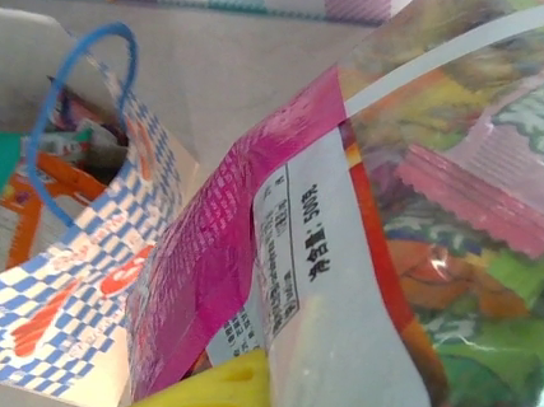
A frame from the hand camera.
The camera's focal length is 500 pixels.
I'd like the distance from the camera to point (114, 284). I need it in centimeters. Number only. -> 37.8
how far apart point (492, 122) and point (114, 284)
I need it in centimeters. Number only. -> 34.3
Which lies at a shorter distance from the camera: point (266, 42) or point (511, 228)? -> point (511, 228)
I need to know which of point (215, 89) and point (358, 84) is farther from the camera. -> point (215, 89)
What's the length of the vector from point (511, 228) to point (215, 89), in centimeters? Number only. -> 59.7
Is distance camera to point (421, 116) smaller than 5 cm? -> No.
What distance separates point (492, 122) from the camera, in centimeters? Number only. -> 8.0
